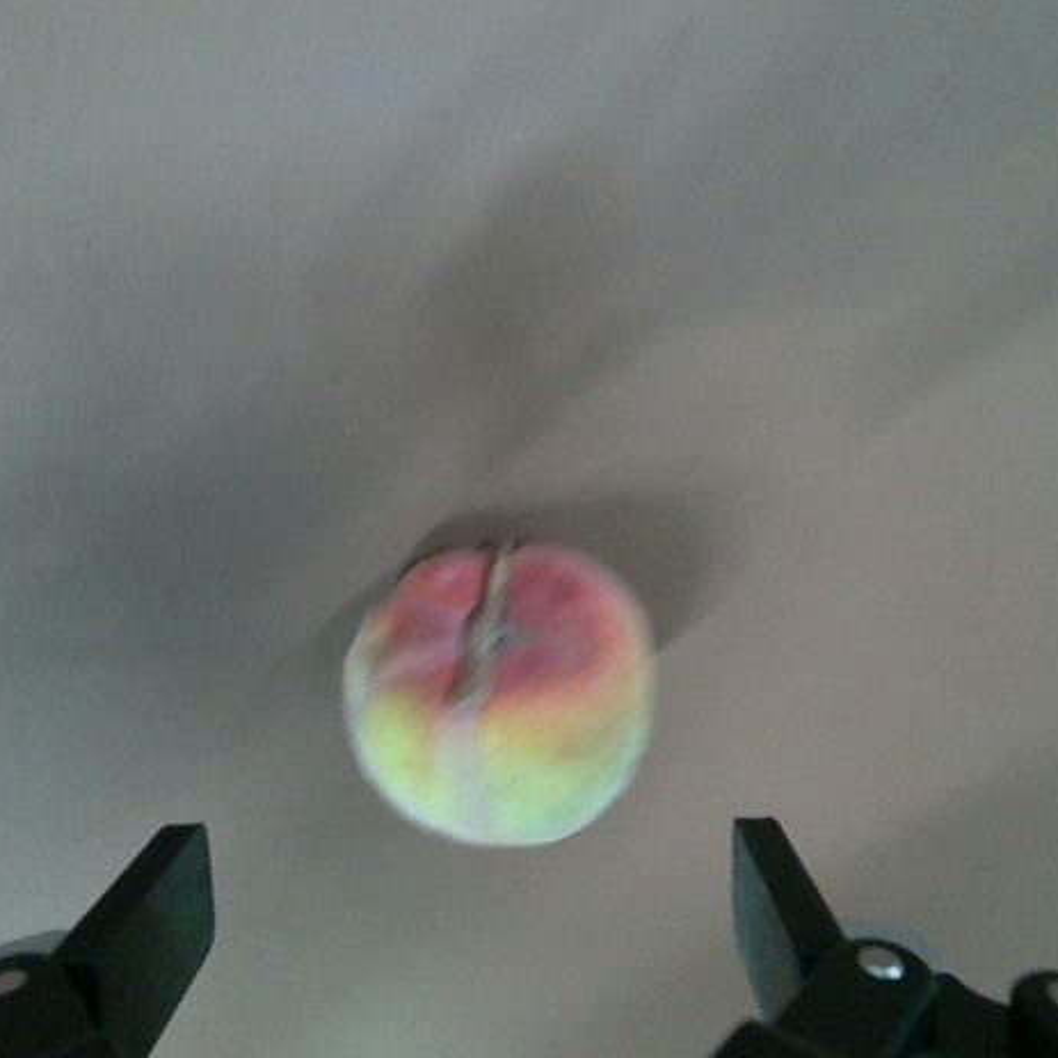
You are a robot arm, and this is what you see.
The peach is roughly 8.0 centimeters across.
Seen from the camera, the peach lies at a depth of 21.4 centimeters.
